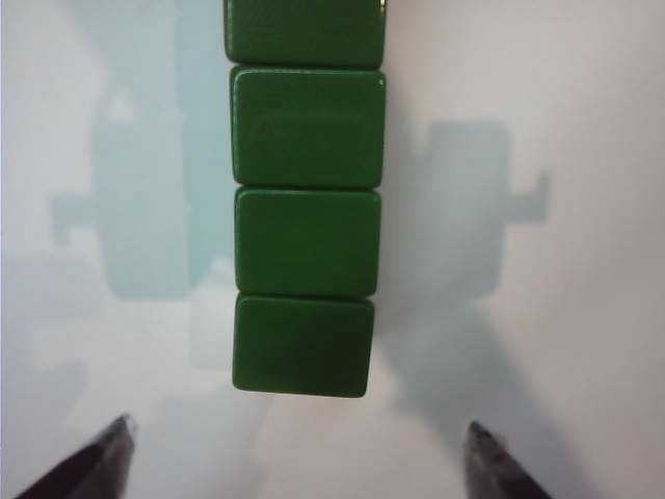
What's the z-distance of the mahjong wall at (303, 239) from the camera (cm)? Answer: Close to 14.1 cm.
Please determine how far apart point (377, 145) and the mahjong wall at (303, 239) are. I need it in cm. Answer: Close to 3.5 cm.
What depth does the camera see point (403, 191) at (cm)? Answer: It's roughly 18.3 cm from the lens.
